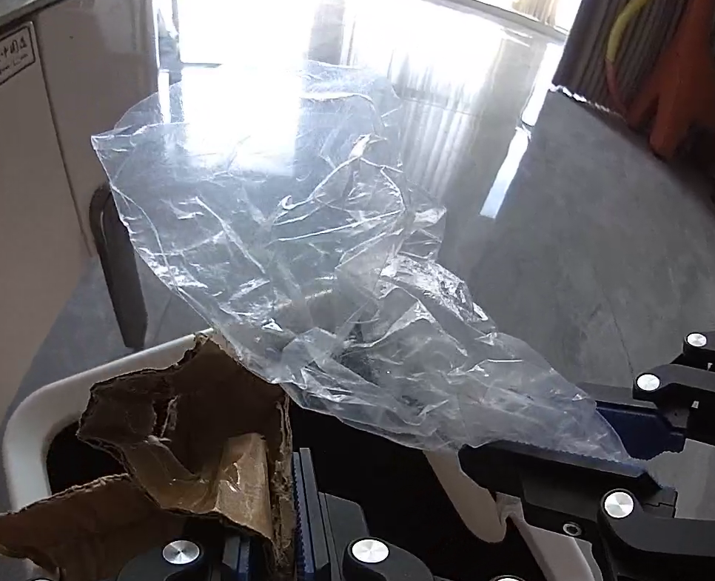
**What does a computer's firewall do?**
Filters network traffic to block unwanted connections.

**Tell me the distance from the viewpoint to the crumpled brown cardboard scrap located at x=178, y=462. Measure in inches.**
3.7 in.

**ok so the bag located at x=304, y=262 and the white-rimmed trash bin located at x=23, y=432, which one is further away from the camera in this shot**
The white-rimmed trash bin.

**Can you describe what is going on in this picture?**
Black gripper jaws hold a crumpled clear plastic bag and a torn piece of brown cardboard over a white-rimmed container. Behind them is a shiny grey floor with bright light reflecting off it.

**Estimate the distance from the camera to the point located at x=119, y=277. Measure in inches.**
15.9 in.

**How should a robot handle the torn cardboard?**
Pinch it firmly by an edge.

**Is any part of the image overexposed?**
Yes, the bright area near the top.

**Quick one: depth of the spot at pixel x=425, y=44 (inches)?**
69.4 in.

